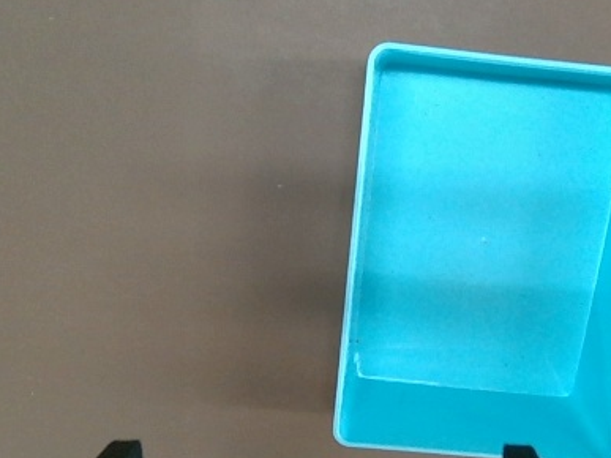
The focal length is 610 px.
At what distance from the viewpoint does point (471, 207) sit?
541mm

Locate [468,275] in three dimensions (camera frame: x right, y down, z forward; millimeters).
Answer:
(152, 43, 557)

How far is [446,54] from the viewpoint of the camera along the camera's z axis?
41.4cm

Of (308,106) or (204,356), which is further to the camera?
(204,356)

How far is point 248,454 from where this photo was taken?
63.0 centimetres

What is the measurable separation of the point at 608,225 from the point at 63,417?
564 mm

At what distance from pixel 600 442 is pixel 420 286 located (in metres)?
0.21

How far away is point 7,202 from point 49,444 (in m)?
0.25

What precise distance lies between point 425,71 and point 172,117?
224 millimetres

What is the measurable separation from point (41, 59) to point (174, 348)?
0.29 meters

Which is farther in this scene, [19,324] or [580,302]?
[19,324]

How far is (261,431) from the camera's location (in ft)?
2.04

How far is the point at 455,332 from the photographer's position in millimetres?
573

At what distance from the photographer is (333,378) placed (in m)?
0.60

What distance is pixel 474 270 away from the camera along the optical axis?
556mm

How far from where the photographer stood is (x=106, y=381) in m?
0.62

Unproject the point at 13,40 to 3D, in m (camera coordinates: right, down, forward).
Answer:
(-0.249, -0.162, 0.551)

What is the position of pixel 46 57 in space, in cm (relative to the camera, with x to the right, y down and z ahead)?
(-22.1, -14.8, 55.1)

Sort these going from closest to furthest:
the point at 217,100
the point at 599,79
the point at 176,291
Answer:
the point at 599,79 < the point at 217,100 < the point at 176,291

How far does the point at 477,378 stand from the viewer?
58.2cm

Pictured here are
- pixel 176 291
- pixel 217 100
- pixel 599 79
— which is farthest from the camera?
pixel 176 291

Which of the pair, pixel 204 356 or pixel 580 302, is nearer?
pixel 580 302

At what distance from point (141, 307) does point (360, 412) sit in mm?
232
